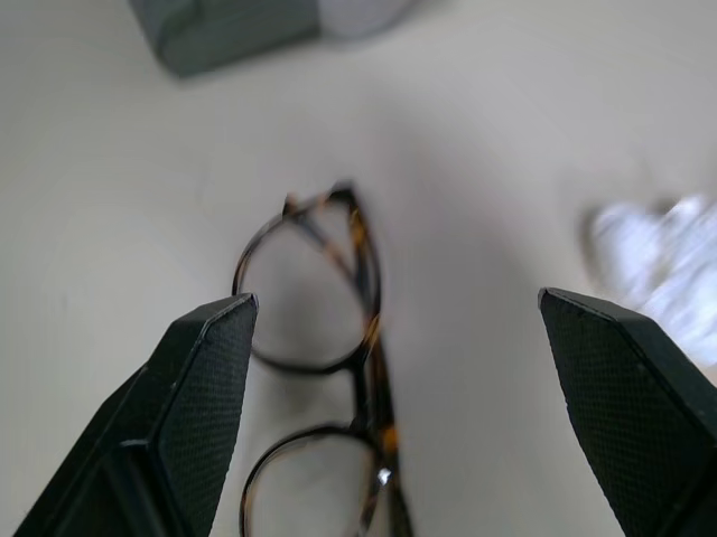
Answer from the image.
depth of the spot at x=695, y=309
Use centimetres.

About 16.2 centimetres

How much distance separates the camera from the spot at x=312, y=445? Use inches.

About 5.1 inches

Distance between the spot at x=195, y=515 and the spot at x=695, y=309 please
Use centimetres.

About 17.8 centimetres

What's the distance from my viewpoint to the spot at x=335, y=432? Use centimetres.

About 13.2 centimetres

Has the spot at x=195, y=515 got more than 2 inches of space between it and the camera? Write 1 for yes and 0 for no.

1

